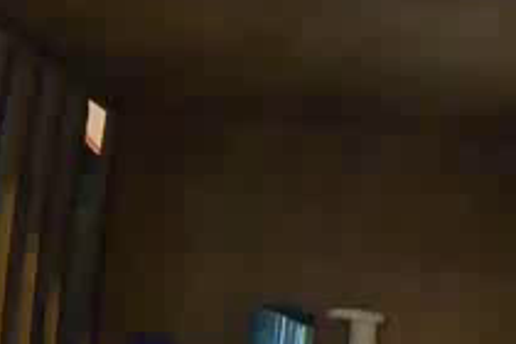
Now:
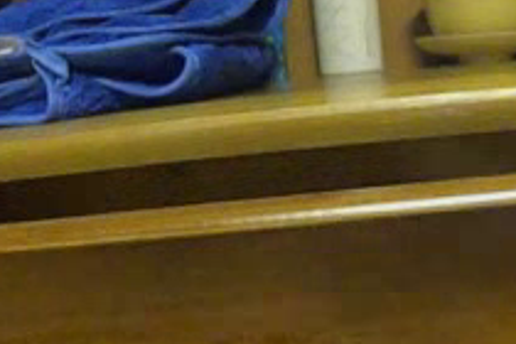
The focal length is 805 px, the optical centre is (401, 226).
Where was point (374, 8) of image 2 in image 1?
out of view
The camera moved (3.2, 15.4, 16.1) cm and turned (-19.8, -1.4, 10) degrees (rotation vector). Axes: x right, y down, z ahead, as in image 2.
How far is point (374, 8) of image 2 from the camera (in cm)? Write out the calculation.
Same point in image 1: out of view, so can't triangulate
Depth by eye ≈ 55.0 cm
